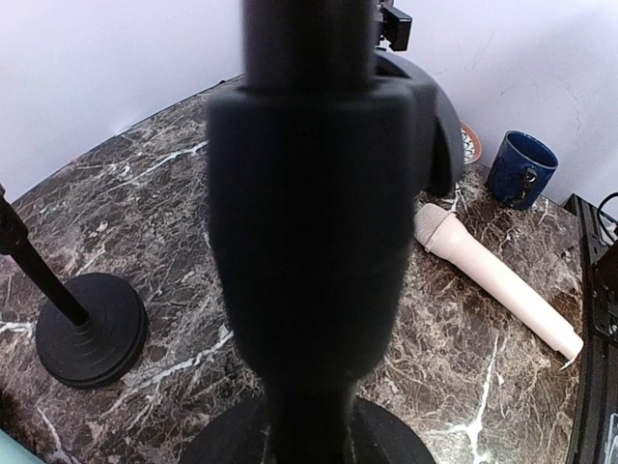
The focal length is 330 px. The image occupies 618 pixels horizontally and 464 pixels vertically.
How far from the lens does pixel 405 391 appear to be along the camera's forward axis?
238 mm

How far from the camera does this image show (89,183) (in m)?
0.379

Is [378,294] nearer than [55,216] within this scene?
Yes

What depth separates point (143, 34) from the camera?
0.436 m

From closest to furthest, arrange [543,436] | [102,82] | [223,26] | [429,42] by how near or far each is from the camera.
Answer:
1. [543,436]
2. [102,82]
3. [429,42]
4. [223,26]

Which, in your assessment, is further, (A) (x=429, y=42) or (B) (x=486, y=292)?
(A) (x=429, y=42)

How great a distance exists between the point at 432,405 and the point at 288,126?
272 mm

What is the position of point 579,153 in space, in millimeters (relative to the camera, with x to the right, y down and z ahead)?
(491, -140, 427)

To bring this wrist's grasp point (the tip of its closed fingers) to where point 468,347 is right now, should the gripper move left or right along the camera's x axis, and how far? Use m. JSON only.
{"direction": "right", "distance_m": 0.152}

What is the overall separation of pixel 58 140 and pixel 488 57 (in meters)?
0.703

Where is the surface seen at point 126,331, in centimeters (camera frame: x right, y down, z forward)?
(-14.4, 8.0, 23.8)

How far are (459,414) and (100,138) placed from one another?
61.0 cm

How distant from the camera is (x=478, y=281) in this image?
0.302 metres

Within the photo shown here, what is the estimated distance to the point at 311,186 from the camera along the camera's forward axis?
0.031 metres

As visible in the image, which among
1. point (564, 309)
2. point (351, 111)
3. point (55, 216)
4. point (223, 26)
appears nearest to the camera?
point (351, 111)

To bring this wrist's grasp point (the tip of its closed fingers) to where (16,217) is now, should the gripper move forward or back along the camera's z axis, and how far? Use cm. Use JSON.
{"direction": "forward", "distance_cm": 5.0}

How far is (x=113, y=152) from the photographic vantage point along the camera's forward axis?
0.429 m

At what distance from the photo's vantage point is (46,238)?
0.310 metres

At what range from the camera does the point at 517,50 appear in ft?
1.319

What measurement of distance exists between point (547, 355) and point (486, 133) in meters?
0.414

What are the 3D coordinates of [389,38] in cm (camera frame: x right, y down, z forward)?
(6.2, -13.5, 19.8)

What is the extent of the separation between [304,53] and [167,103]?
2.075 ft

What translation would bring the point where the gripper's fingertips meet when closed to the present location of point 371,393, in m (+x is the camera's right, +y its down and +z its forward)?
(0.053, 0.072, 0.143)

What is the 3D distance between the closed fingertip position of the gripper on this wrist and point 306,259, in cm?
7.7

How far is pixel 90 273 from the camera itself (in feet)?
0.889

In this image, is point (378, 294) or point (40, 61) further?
point (40, 61)

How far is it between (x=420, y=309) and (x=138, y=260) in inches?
11.01
